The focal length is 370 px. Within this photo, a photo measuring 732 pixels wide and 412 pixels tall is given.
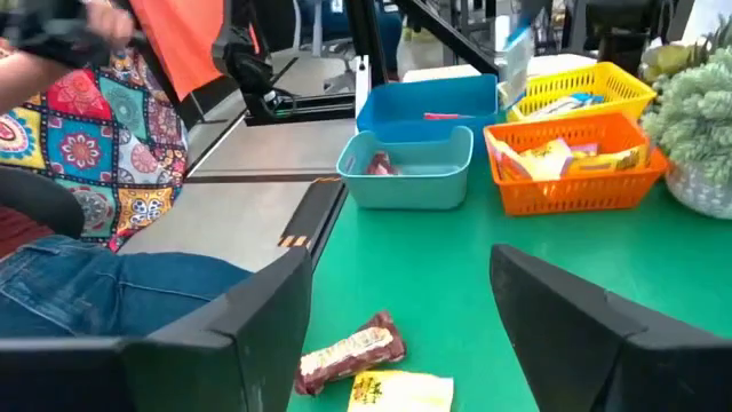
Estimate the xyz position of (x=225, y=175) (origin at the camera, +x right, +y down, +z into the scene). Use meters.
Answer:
(-0.826, -0.166, 2.214)

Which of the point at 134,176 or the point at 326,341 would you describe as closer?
the point at 326,341

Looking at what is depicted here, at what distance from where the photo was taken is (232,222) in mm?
1831

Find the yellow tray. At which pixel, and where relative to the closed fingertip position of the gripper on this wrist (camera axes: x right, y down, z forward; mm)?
(578,86), offset (290, -183, 408)

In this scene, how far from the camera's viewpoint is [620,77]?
0.470 meters

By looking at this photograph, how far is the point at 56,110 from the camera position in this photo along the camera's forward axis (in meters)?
1.704

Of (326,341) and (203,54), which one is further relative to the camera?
(203,54)

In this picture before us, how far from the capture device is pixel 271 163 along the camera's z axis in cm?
220.9

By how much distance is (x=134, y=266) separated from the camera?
619 mm

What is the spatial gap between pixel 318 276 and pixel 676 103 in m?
0.374

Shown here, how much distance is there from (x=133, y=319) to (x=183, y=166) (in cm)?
197.1

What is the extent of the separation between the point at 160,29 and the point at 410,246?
8.605ft

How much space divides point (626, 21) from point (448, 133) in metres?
0.275

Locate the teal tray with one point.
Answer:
(406, 172)

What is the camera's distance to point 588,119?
42.1 cm

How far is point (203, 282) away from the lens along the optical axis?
1.998 ft

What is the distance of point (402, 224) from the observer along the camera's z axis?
430mm

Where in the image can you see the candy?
[517,52]

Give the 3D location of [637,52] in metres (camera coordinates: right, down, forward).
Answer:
(0.367, -0.203, 0.493)

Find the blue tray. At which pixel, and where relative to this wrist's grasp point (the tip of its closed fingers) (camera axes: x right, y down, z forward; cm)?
(430, 109), offset (9.3, -16.5, 47.0)

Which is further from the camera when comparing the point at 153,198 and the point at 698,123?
the point at 153,198
